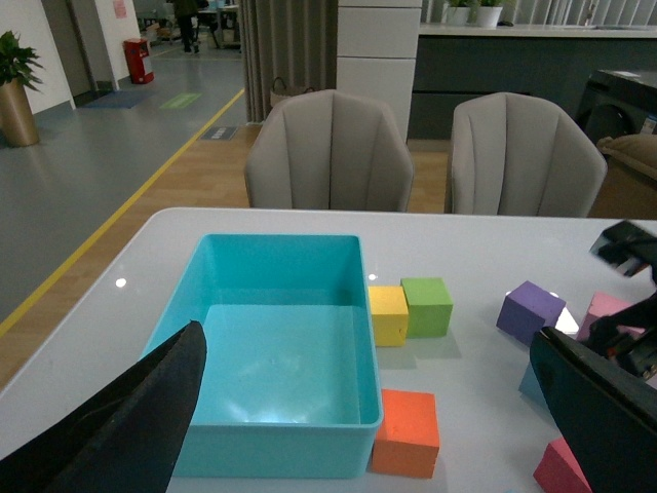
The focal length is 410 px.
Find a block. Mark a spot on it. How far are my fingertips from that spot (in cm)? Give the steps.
Where the fingertips would meet: pixel (363, 338), depth ≈ 10.2 cm
Block: pixel (429, 302), depth ≈ 54.3 cm
Ahead = object depth - fingertip depth = 54.3 - 10.2 = 44.1 cm
Right of the fingertips ≈ 12.6 cm
Down from the fingertips ≈ 4.5 cm
Distance = √(ahead² + right² + down²) = √(44.1² + 12.6² + 4.5²) = 46.1 cm
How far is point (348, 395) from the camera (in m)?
0.490
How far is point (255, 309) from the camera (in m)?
0.619
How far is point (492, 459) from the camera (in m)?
0.429
